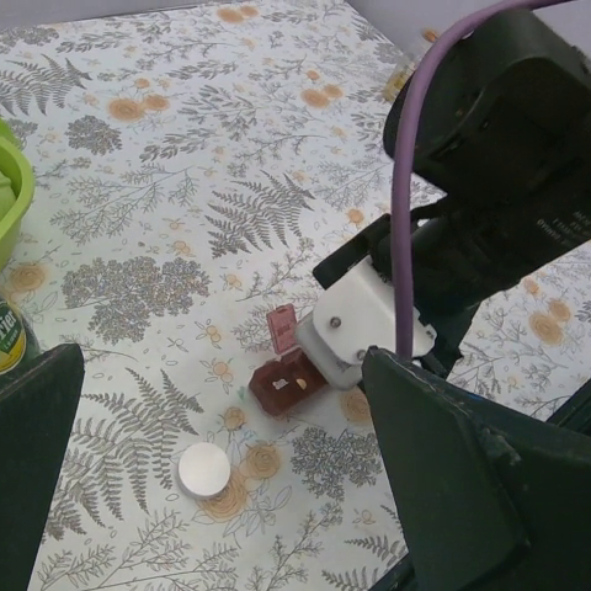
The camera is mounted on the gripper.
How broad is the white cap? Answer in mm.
38

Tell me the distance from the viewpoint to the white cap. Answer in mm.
352

